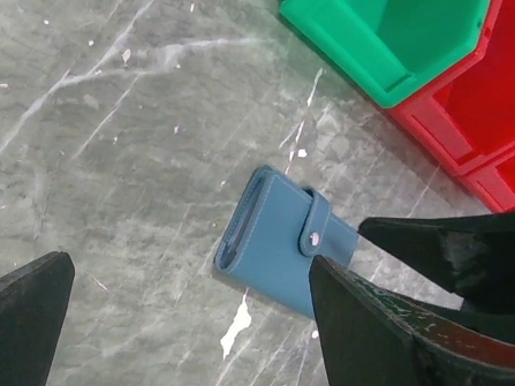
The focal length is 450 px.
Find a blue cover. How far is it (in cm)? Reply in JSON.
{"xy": [283, 225], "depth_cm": 29.3}
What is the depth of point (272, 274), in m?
0.292
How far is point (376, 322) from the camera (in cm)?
9.7
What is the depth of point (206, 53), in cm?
26.9
